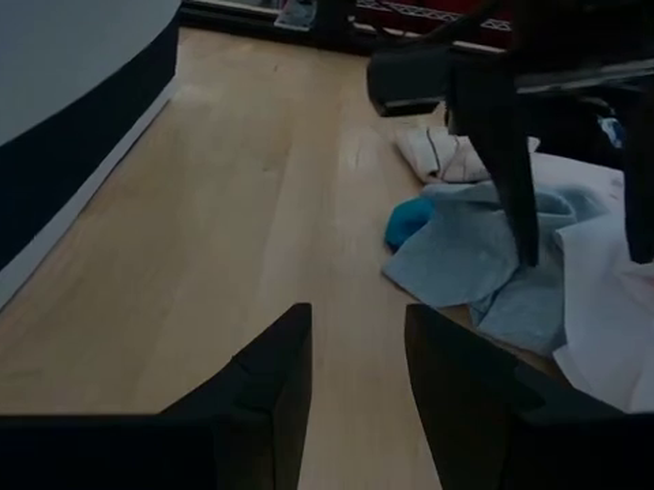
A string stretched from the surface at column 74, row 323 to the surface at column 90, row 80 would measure 0.137 m.
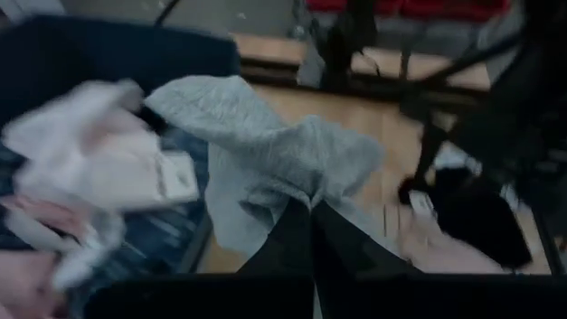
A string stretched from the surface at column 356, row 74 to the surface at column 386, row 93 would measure 0.079 m.
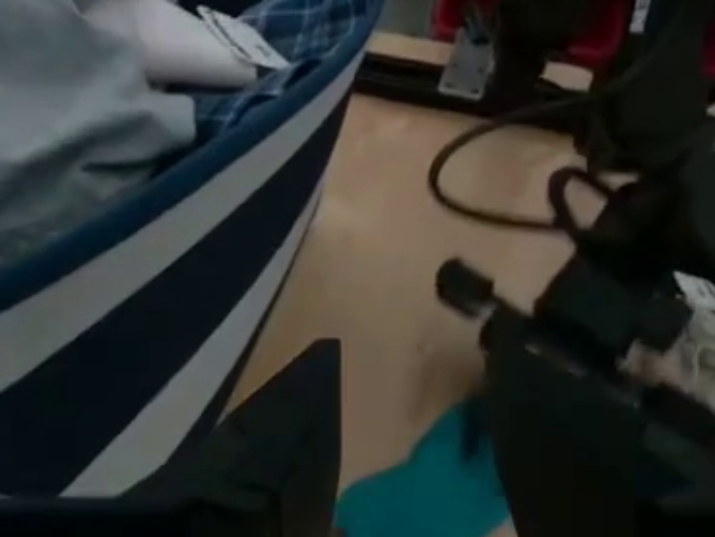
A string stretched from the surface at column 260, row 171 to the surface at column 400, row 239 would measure 0.328 m.
